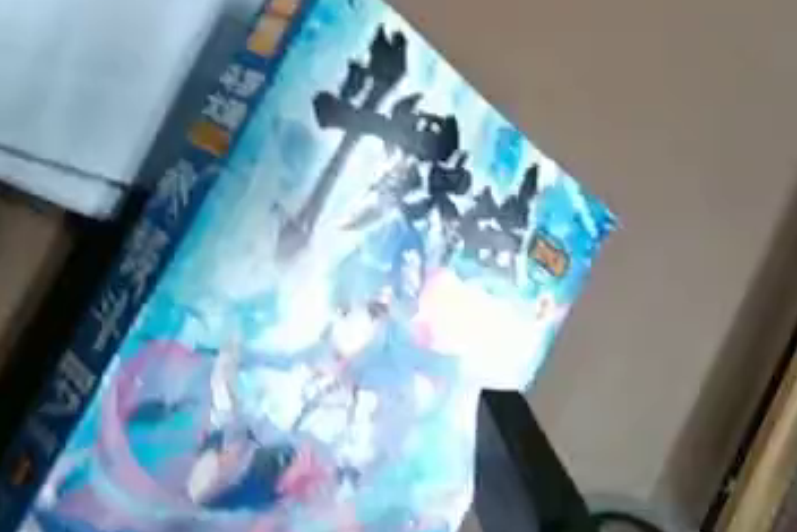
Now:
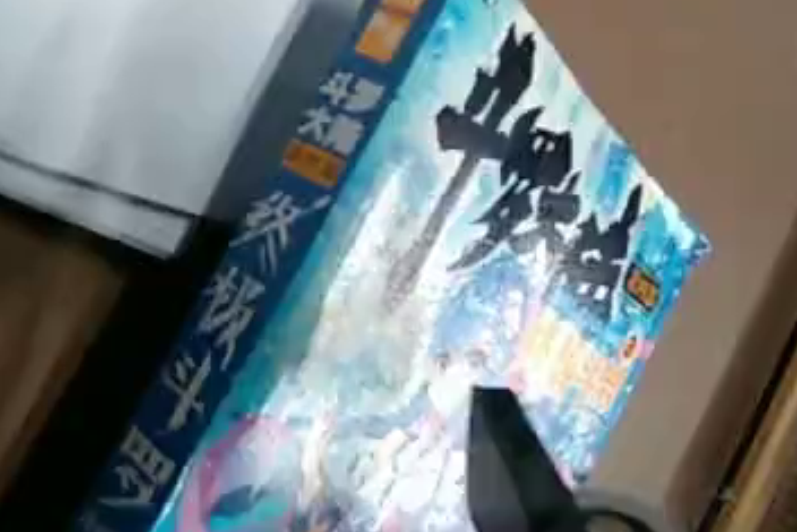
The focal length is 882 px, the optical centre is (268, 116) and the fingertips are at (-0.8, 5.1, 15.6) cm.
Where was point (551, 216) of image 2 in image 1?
[442, 188]
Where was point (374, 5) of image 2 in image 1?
[262, 10]
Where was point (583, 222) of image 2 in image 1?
[477, 195]
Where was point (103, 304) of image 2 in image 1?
[57, 258]
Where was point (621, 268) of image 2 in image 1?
[524, 237]
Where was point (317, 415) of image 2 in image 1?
[222, 346]
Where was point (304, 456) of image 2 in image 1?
[212, 379]
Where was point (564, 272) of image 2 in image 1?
[462, 238]
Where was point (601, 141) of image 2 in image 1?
[488, 125]
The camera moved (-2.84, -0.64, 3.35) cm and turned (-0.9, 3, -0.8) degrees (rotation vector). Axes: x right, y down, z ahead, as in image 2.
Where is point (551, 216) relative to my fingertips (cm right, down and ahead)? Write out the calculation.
Same point in image 1: (442, 188)
Lens distortion: small
With the camera's turn undone = (442, 188) rotated by (0.9, -3, 0.8) degrees = (393, 176)
Parallax in x = 393 - 551 = -158 px
Pixels from centre = 393 - 268 = 125 px
Depth = (focal length * move right - pixels from centre * move ahead) / parallax = (882 * (-2.84) - 125 * 3.35) / (-158) = (-2504.88 - 418.75) / (-158) = -2923.63 / (-158) = 18.5 cm
Right of the camera = (x - centre x) * depth / focal length = (551 - 268) * 18.5 / 882 = 5.9 cm
Down from the camera = (y - centre y) * depth / focal length = (216 - 116) * 18.5 / 882 = 2.1 cm
Offset = (right, down, depth) - fingertips = (5.9, 2.1, 18.5) - (-0.8, 5.1, 15.6) = (6.7, -3.0, 2.9) cm
Between the fingers? no
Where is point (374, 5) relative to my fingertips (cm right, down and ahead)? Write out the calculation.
Same point in image 1: (262, 10)
Lens distortion: small
With the camera's turn undone = (262, 10) rotated by (0.9, -3, 0.8) degrees = (217, -5)
Parallax in x = 217 - 374 = -157 px
Pixels from centre = 217 - 268 = -51 px
Depth = (focal length * move right - pixels from centre * move ahead) / parallax = (882 * (-2.84) - (-51) * 3.35) / (-157) = (-2504.88 - (-170.85)) / (-157) = -2334.03 / (-157) = 14.9 cm
Right of the camera = (x - centre x) * depth / focal length = (374 - 268) * 14.9 / 882 = 1.8 cm
Down from the camera = (y - centre y) * depth / focal length = (5 - 116) * 14.9 / 882 = -1.9 cm
Offset = (right, down, depth) - fingertips = (1.8, -1.9, 14.9) - (-0.8, 5.1, 15.6) = (2.6, -7.0, -0.7) cm
Between the fingers? no
